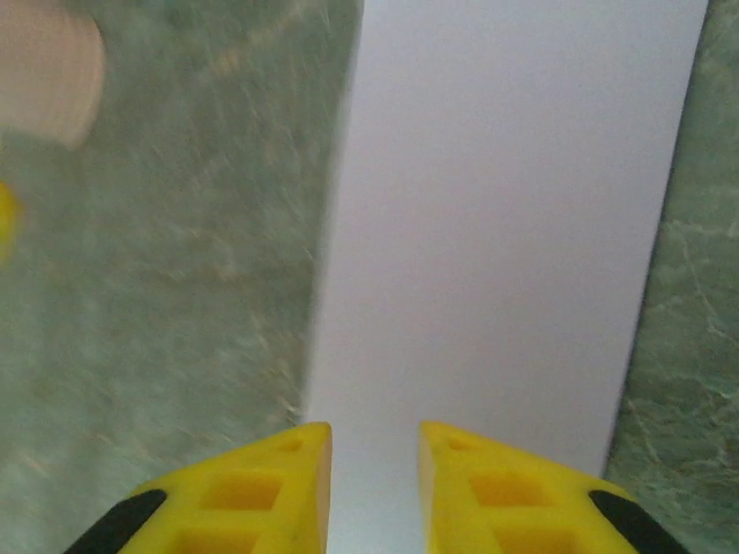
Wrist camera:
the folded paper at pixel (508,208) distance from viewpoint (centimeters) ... 12.8
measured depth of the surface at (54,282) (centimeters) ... 33.4
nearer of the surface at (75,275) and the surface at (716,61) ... surface at (716,61)
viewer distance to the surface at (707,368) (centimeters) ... 9.9
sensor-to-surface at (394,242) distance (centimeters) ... 15.1
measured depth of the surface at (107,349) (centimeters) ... 27.5
